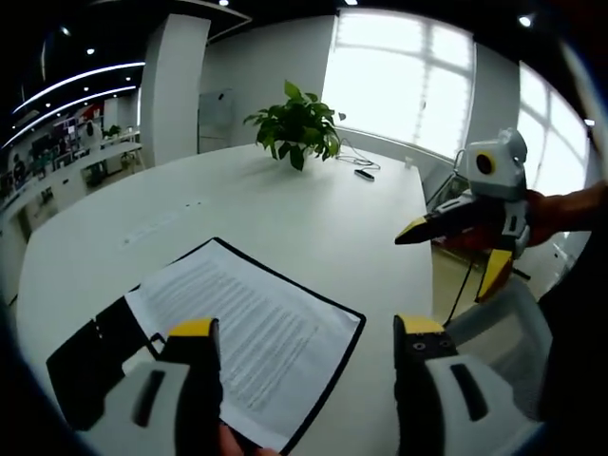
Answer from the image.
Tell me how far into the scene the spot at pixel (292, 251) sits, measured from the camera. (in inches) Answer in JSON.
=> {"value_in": 14.9}
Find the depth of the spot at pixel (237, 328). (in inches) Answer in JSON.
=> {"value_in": 8.6}
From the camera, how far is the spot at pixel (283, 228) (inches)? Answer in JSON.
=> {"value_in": 17.4}
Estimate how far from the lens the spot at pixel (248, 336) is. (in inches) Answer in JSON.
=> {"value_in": 8.3}
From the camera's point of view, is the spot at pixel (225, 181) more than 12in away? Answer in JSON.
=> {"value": true}
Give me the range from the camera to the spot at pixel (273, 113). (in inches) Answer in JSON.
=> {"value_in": 28.4}
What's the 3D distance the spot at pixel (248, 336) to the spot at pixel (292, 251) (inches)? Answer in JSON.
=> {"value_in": 7.6}
